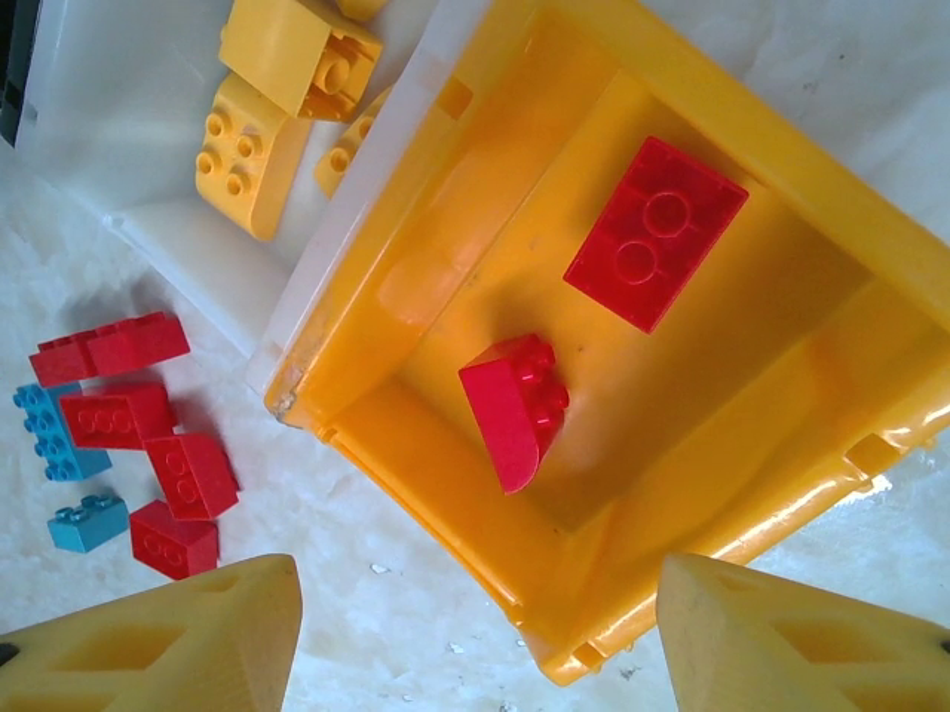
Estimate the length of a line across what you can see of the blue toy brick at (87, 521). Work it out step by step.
Real size ≈ 2.7 cm
Edge pixels: (80, 506), (99, 544)
Apparent size = √((99 − 80)² + (544 − 506)²) = 42 px
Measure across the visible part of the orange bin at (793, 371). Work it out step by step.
Real size ≈ 11.9 cm
Edge pixels: (391, 180), (815, 515)
Apparent size = √((815 − 391)² + (515 − 180)²) = 540 px
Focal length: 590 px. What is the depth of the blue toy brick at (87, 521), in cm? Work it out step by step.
Distance from the camera = focal length × real size / apparent size = 590 × 2.7 / 42 = 37.9 cm
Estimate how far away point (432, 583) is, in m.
0.281
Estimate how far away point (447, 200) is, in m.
0.150
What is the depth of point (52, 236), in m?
0.325
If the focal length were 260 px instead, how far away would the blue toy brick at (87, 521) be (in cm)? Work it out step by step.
Distance from the camera = focal length × real size / apparent size = 260 × 2.7 / 42 = 16.7 cm
